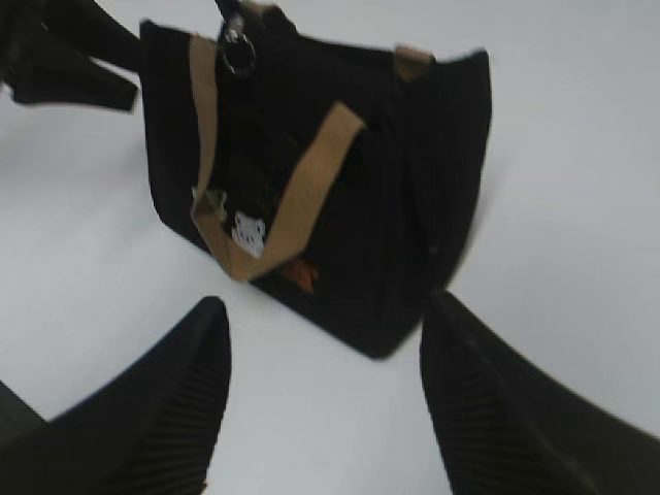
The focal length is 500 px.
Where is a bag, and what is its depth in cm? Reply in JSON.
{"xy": [317, 164], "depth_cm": 31.8}
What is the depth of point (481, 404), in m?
0.09
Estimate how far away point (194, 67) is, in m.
0.35
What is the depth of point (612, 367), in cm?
38.0
